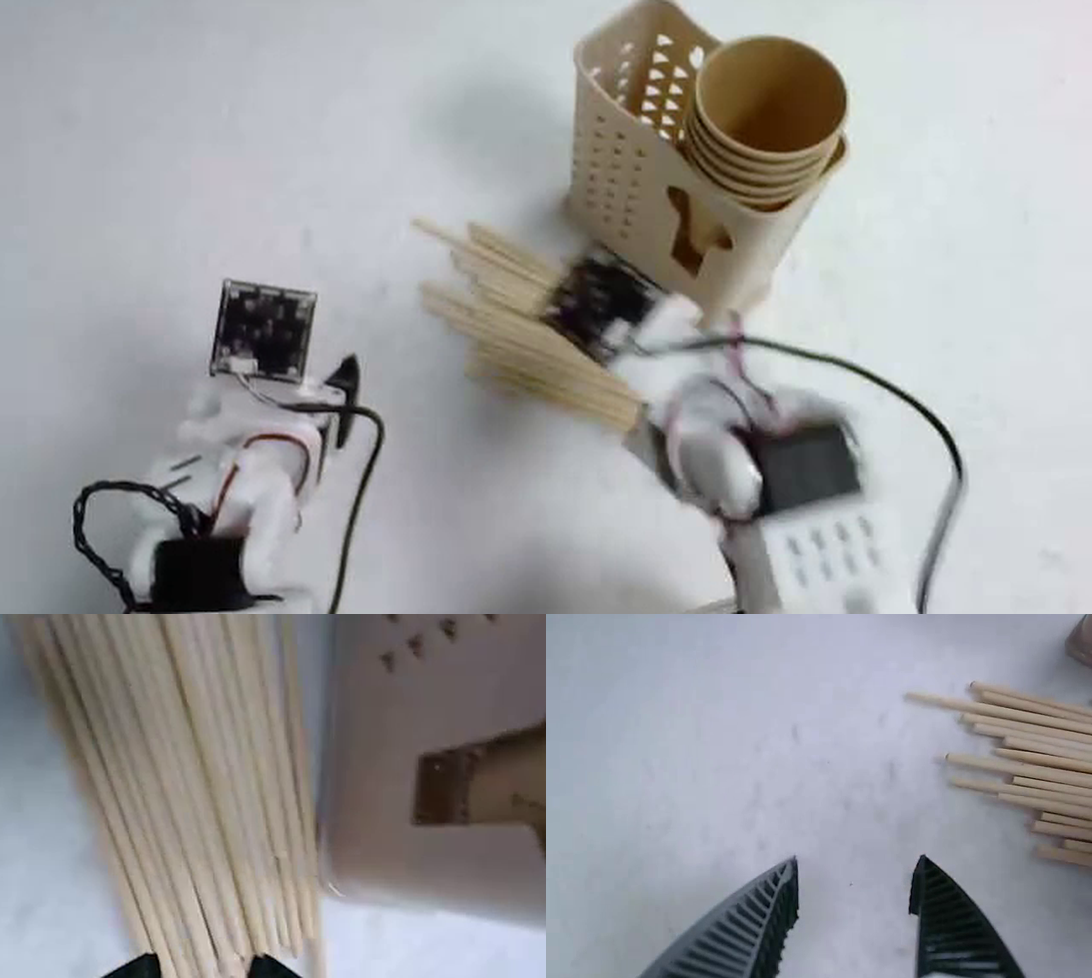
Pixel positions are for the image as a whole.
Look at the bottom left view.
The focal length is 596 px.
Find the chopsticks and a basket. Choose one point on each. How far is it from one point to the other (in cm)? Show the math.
Chopsticks: pixel (166, 779), depth ≈ 22.2 cm
Basket: pixel (469, 673), depth ≈ 15.3 cm
Offset across the image ≈ 8.1 cm
Depth offset = 22.2 - 15.3 = 6.9 cm
Total distance = sqrt(offset across the image^2 + depth offset^2) = sqrt(8.1^2 + 6.9^2) = 10.6 cm
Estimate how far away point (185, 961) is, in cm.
22.7
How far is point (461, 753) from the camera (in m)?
0.16
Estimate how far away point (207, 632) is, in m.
0.23
